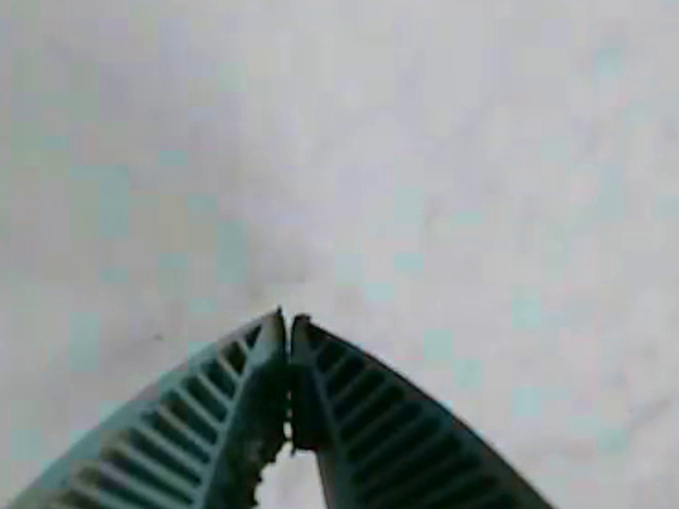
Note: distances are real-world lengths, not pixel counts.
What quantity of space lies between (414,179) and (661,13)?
0.045 meters

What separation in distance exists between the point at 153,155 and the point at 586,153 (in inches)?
2.66

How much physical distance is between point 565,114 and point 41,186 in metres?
0.083

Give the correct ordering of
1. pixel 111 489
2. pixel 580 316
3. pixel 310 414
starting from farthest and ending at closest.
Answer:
pixel 580 316 → pixel 310 414 → pixel 111 489

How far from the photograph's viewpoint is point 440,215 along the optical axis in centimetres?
13.2

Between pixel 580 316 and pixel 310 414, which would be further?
pixel 580 316

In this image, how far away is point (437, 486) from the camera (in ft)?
0.307

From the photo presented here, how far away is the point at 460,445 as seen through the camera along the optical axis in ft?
0.321

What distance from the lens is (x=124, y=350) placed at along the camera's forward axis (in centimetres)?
13.7

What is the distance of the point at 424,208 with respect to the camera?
13.1cm

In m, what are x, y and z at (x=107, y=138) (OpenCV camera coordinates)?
(-0.036, -0.018, 0.128)

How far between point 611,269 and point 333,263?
4.4 cm

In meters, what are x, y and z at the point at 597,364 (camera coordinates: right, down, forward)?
(0.042, 0.018, 0.138)

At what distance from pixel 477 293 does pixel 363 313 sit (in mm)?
19

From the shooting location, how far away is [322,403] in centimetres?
10.7

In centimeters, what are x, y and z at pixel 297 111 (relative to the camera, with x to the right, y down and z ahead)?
(-0.7, -2.2, 12.7)

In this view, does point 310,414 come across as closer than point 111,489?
No

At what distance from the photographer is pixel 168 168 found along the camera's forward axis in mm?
130

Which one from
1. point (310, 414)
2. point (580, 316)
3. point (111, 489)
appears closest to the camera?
point (111, 489)

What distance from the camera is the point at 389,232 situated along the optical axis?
132 mm

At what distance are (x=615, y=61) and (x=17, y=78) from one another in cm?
9.2

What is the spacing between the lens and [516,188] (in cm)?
13.0
